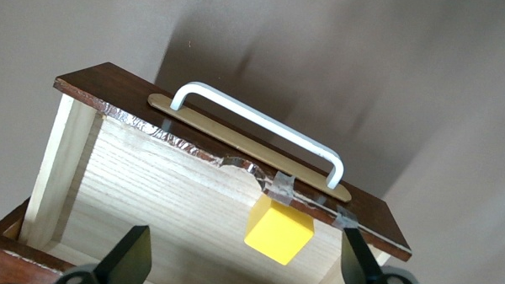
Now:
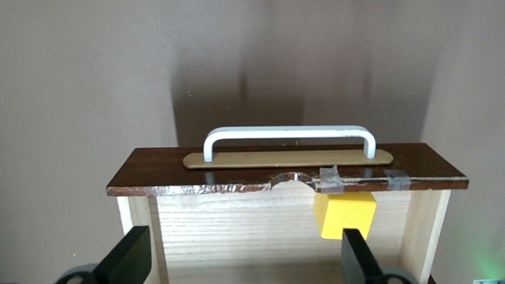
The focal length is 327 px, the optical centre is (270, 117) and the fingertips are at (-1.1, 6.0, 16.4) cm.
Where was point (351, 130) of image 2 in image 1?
[326, 151]
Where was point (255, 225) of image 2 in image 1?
[185, 199]
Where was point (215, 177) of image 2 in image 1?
[173, 127]
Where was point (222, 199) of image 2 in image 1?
[167, 156]
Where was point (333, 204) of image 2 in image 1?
[272, 214]
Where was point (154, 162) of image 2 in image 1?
[119, 82]
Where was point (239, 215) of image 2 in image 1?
[175, 181]
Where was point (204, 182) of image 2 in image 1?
[158, 124]
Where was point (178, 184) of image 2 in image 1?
[131, 113]
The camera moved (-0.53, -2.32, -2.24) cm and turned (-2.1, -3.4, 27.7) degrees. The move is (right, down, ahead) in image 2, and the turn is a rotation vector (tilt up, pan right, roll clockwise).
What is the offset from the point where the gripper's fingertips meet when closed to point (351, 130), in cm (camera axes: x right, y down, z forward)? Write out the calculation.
Match in image 1: (326, 151)
Lens distortion: small
Without the rotation = (326, 151) rotated by (2.1, 3.4, -27.7) degrees = (352, 105)
Shift in y = 105 - 130 = -25 px
Pixels from centre = 105 - 117 = -12 px
Depth = (focal length * move down - pixels from centre * move ahead) / shift = (327 * (-2.32) - (-12) * (-2.24)) / (-25) = (-758.64 - 26.88) / (-25) = -785.52 / (-25) = 31.4 cm
Right of the camera = (x - centre x) * depth / focal length = (351 - 270) * 31.4 / 327 = 7.8 cm
Down from the camera = (y - centre y) * depth / focal length = (130 - 117) * 31.4 / 327 = 1.2 cm
Offset = (right, down, depth) - fingertips = (7.8, 1.2, 31.4) - (-1.1, 6.0, 16.4) = (8.9, -4.8, 15.0) cm
Would the fingertips close on that exact spot? no
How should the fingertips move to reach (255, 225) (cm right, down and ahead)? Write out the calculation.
Match in image 1: (185, 199)
Lens distortion: small
Without the rotation = (185, 199) rotated by (2.1, 3.4, -27.7) degrees = (249, 211)
Shift in y = 211 - 225 = -14 px
Pixels from centre = 211 - 117 = 94 px
Depth = (focal length * move down - pixels from centre * move ahead) / shift = (327 * (-2.32) - 94 * (-2.24)) / (-14) = (-758.64 - (-210.56)) / (-14) = -548.08 / (-14) = 39.1 cm
Right of the camera = (x - centre x) * depth / focal length = (255 - 270) * 39.1 / 327 = -1.8 cm
Down from the camera = (y - centre y) * depth / focal length = (225 - 117) * 39.1 / 327 = 12.9 cm
Offset = (right, down, depth) - fingertips = (-1.8, 12.9, 39.1) - (-1.1, 6.0, 16.4) = (-0.7, 6.9, 22.7) cm
Would the fingertips close on that exact spot? no
